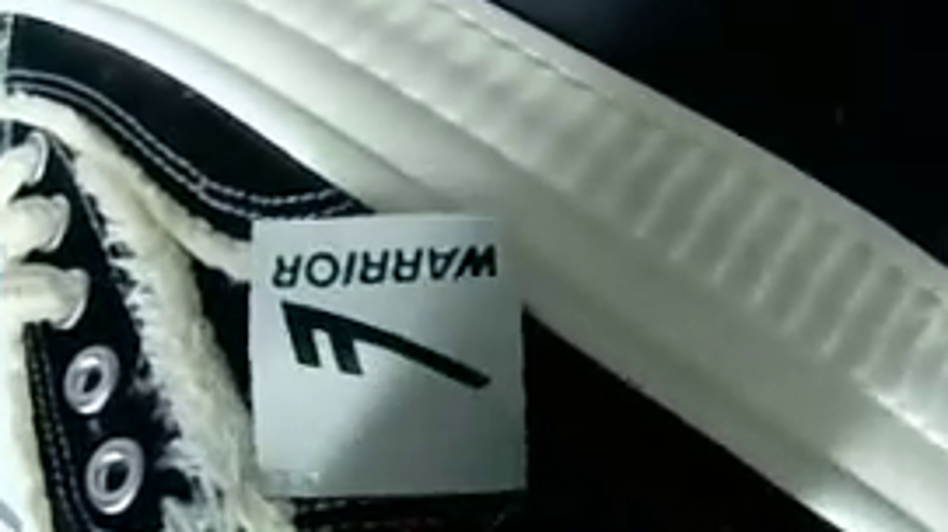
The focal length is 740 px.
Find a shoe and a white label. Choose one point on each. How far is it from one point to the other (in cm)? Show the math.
Shoe: pixel (771, 400), depth ≈ 8.3 cm
White label: pixel (383, 320), depth ≈ 9.3 cm
Gap in the image plane ≈ 4.9 cm
Depth gap = 9.3 - 8.3 = 1.0 cm
Straight-line distance = √(gap in the image plane² + depth gap²) = √(4.9² + 1.0²) = 5.0 cm
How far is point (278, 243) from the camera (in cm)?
9.7
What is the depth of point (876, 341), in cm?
8.2
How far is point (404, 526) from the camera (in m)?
0.090
